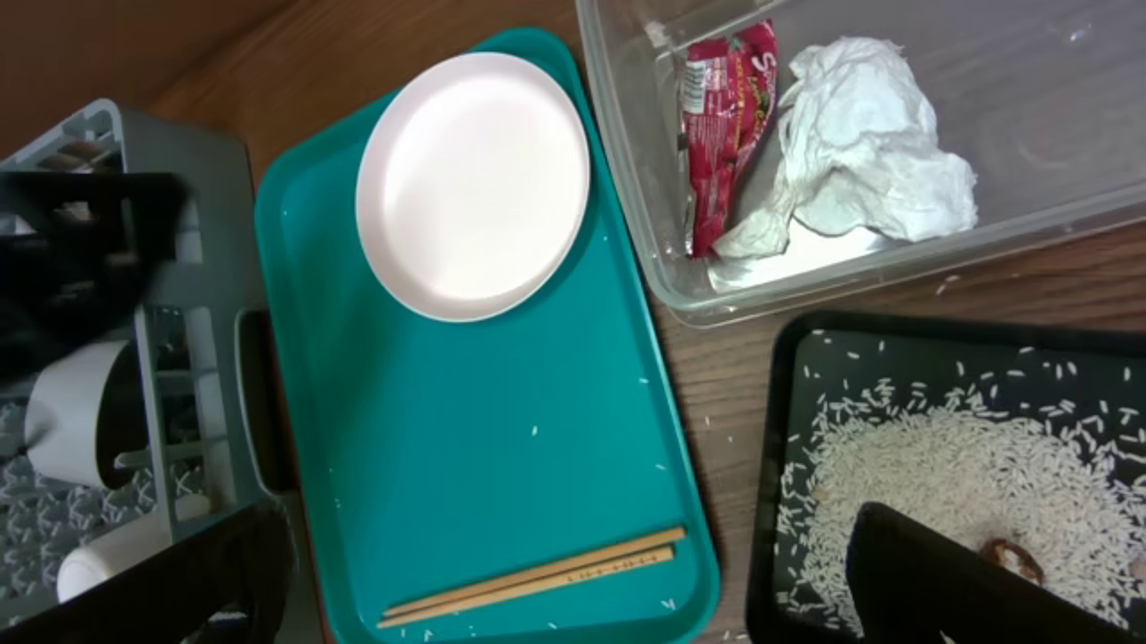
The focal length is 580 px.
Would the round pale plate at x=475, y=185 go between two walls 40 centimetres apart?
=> yes
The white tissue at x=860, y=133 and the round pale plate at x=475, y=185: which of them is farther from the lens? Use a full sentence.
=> Given the white tissue at x=860, y=133 and the round pale plate at x=475, y=185, the farther one from the lens is the round pale plate.
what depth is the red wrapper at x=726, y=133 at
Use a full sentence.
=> From where the picture was taken, the red wrapper at x=726, y=133 is about 32.9 centimetres away.
